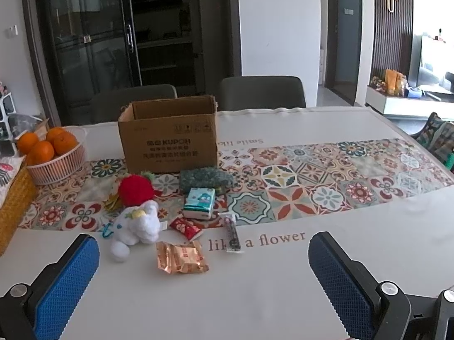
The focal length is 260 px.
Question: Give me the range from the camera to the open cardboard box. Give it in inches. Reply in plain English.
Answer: From the lens, the open cardboard box is about 23.0 in away.

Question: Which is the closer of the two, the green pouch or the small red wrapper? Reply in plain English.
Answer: From the camera's viewpoint, the closer of the green pouch and the small red wrapper is the small red wrapper.

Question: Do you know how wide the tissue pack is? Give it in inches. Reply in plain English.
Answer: The span of the tissue pack from edge to edge is 2.3 in.

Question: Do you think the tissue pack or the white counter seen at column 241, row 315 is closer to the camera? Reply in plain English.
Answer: Looking at the tissue pack and the white counter, what sits nearer the lens is the white counter.

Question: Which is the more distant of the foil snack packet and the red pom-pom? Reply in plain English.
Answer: Comparing how far the foil snack packet and the red pom-pom are from the camera, the farther is the red pom-pom.

